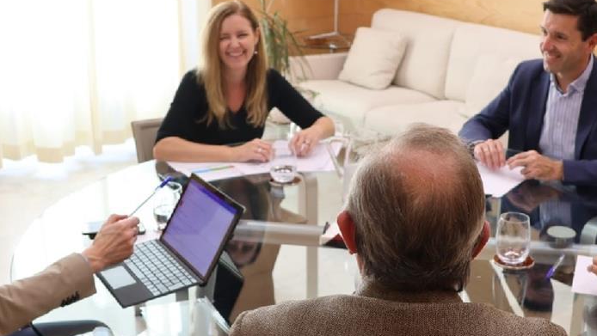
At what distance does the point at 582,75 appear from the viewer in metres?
2.97

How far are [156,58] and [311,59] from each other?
1.05 m

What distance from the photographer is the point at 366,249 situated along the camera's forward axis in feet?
4.13

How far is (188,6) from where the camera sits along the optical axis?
5.83 metres

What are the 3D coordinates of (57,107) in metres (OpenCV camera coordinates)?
(-1.46, -0.37, 5.47)

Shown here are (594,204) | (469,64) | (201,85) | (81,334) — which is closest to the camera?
(81,334)

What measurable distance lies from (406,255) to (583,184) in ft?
5.78

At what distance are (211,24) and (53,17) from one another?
2477 mm

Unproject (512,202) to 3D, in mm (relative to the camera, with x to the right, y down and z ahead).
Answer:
(635, 102, 2635)

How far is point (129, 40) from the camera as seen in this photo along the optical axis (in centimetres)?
566

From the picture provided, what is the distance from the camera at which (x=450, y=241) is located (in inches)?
47.9

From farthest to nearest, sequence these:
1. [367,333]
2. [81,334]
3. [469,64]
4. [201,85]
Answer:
[469,64] > [201,85] > [81,334] > [367,333]

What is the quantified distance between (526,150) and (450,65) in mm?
2283

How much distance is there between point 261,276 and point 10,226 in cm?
271

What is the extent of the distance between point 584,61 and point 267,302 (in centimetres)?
146

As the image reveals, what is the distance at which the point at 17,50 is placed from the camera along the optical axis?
17.4 feet

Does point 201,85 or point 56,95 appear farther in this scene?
point 56,95

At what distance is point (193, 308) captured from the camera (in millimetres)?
2102

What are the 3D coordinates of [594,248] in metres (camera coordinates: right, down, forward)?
(0.79, 0.22, 2.36)

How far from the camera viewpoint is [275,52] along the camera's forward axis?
5.51 metres

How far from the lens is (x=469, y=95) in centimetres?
503

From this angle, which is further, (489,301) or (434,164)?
(489,301)

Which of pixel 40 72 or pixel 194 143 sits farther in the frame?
pixel 40 72
